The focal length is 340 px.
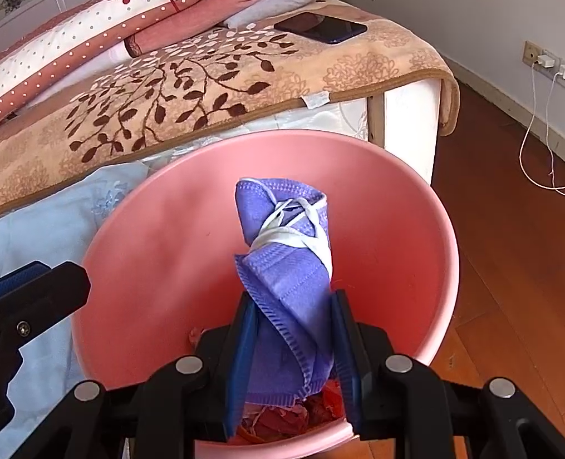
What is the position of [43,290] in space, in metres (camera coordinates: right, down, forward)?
(-0.085, 0.023, 0.099)

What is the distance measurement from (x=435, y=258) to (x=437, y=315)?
0.135 ft

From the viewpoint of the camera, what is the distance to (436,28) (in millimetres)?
1308

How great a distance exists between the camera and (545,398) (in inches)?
17.88

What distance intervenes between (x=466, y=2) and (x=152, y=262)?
1.495 metres

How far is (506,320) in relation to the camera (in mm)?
587

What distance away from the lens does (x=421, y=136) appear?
48.3 cm

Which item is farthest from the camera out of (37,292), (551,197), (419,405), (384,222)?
(551,197)

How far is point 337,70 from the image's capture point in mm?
399

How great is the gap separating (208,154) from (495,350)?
0.637 metres

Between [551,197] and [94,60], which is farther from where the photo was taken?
[551,197]

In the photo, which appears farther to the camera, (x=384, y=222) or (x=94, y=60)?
(x=94, y=60)

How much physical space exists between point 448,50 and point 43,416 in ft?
5.739

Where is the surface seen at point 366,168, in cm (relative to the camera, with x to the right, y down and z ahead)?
(5.7, -4.1, 22.6)

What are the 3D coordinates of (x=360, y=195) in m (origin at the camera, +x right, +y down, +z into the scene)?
(0.056, -0.024, 0.240)

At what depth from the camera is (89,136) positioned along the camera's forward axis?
1.293 feet

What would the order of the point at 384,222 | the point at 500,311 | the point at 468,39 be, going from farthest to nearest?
the point at 468,39 → the point at 500,311 → the point at 384,222

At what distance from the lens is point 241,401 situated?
3.17 inches

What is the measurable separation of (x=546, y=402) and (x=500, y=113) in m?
1.064

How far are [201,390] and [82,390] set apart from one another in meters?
0.030

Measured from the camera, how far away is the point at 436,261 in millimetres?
162

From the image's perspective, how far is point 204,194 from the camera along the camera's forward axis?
0.881 ft

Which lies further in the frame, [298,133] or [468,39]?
[468,39]
